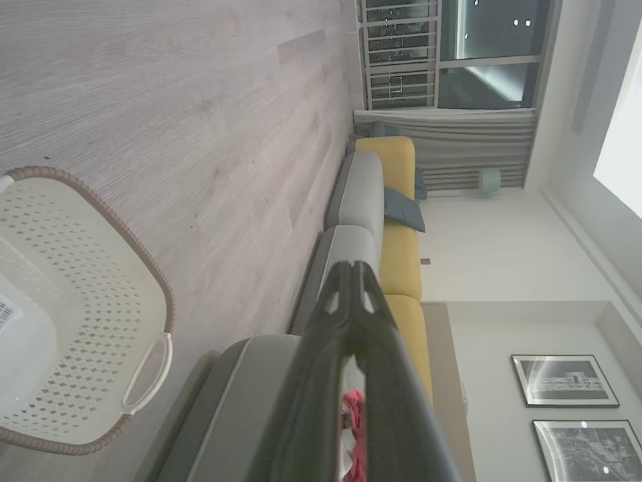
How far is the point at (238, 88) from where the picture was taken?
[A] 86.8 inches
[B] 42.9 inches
[B]

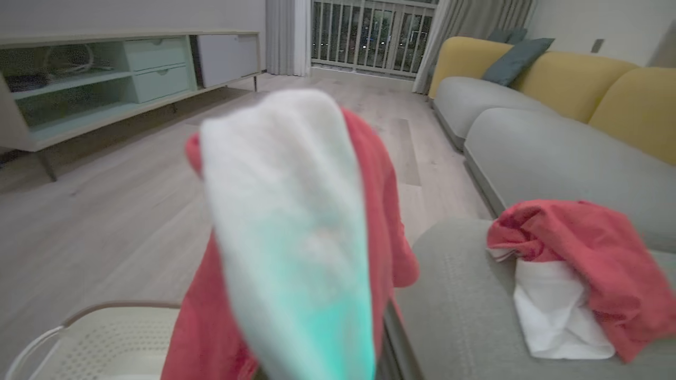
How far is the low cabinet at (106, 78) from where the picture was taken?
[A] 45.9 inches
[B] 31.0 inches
[A]

